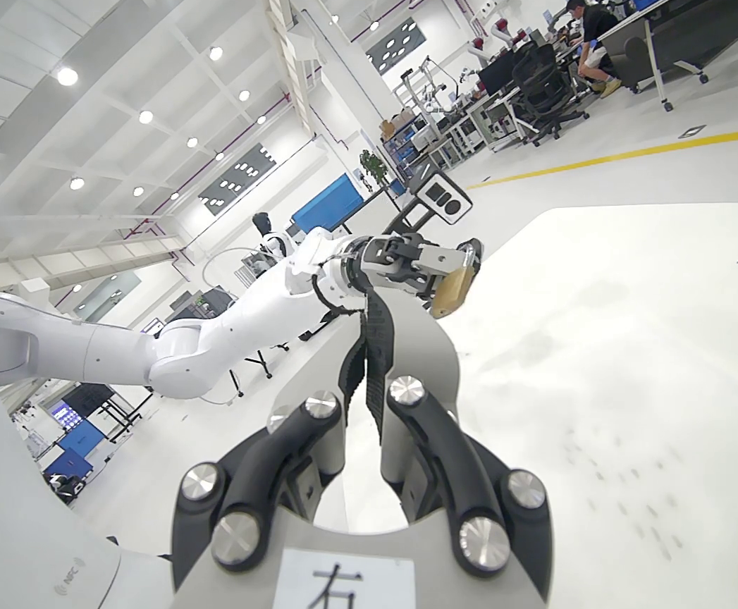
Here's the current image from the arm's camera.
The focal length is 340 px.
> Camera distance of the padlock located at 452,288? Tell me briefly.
The padlock located at 452,288 is at a depth of 27.0 cm.
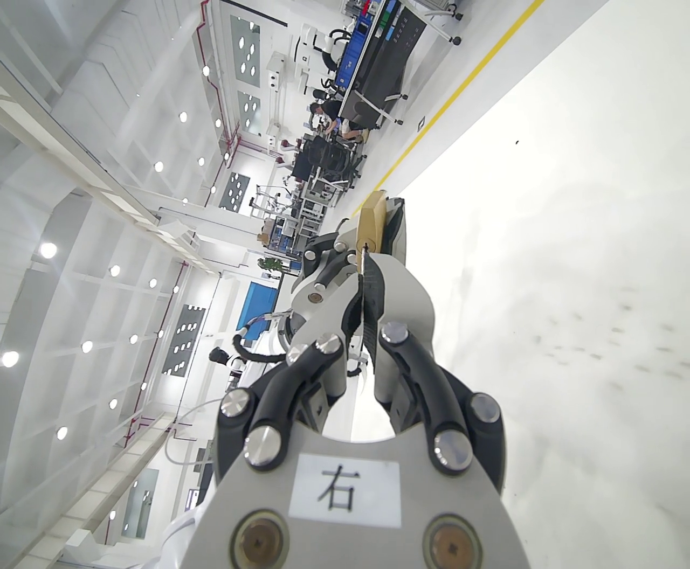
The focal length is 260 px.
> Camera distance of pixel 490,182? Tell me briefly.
Pixel 490,182 is at a depth of 34.2 cm.
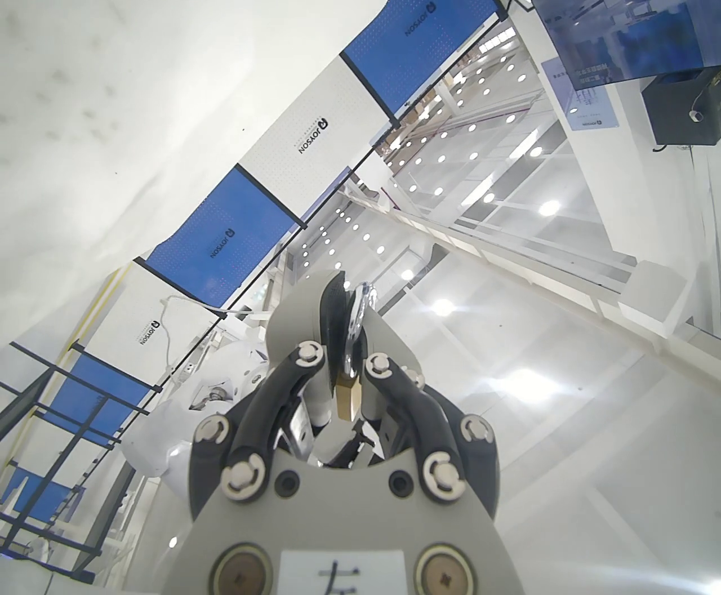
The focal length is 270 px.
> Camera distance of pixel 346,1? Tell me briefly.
Pixel 346,1 is at a depth of 26.6 cm.
